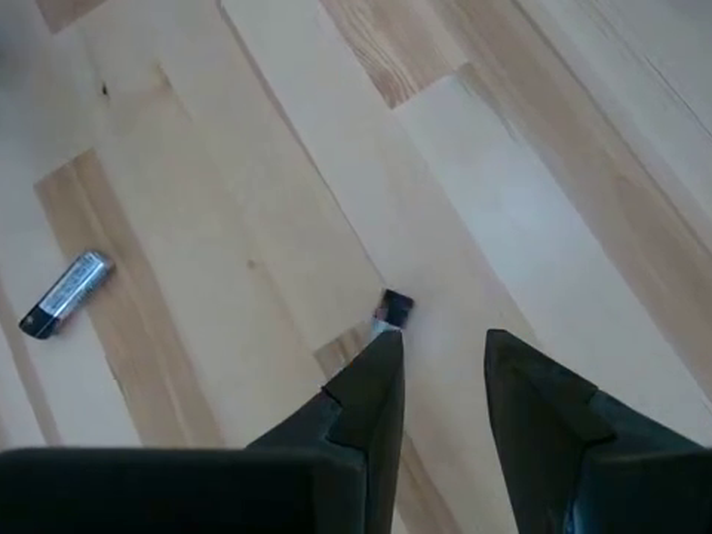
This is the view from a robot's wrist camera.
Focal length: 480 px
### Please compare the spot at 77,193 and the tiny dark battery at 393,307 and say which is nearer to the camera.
the tiny dark battery at 393,307

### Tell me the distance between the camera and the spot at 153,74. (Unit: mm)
approx. 262 mm

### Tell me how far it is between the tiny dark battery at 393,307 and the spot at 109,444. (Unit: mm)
approx. 146 mm

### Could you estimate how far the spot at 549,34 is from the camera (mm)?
approx. 218 mm

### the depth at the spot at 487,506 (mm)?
approx. 189 mm

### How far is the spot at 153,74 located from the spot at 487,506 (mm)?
approx. 262 mm

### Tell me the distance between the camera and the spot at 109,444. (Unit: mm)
approx. 230 mm

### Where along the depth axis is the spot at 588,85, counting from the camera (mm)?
approx. 210 mm

